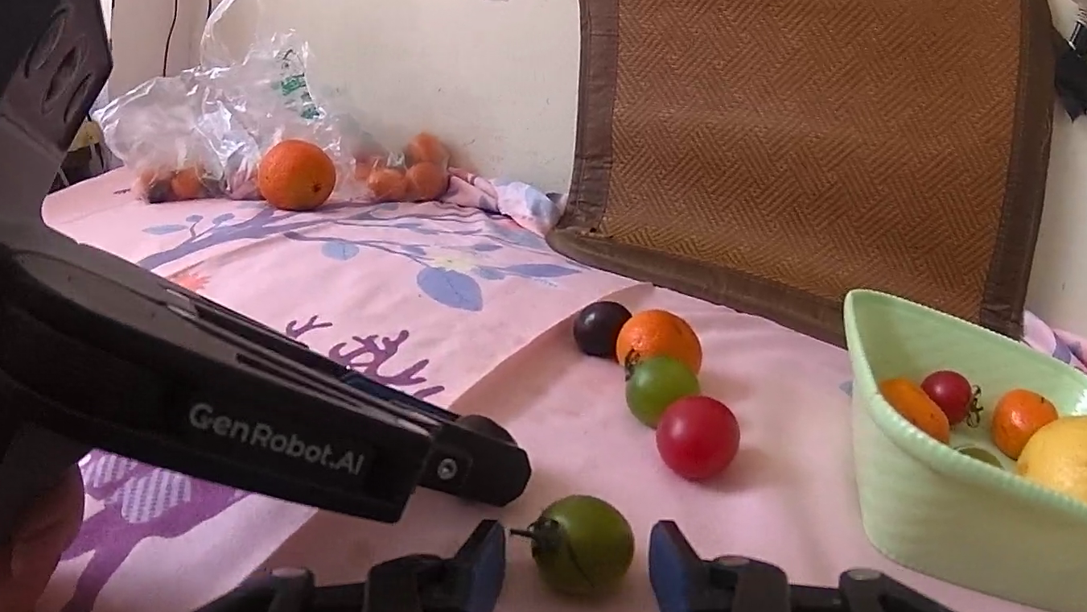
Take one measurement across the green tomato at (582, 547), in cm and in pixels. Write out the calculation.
Actual size ≈ 2.6 cm
Endpoints: (540, 575), (626, 520)
Size in the image = √((626 − 540)² + (575 − 520)²) = 102 px
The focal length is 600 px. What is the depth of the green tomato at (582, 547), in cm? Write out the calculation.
Depth = focal length × actual size ÷ size in the image = 600 × 2.6 ÷ 102 = 15.3 cm
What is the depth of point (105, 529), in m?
0.146
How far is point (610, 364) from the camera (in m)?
0.281
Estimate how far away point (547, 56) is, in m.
0.482
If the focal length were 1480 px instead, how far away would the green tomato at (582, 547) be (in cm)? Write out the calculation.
Depth = focal length × actual size ÷ size in the image = 1480 × 2.6 ÷ 102 = 37.7 cm
